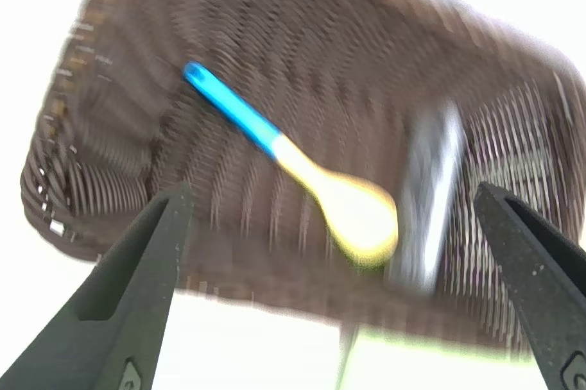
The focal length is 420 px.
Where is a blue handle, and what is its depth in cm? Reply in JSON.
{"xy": [261, 131], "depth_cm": 30.5}
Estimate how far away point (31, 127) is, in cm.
28.3
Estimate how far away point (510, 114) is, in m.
0.297
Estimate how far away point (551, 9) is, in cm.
42.5
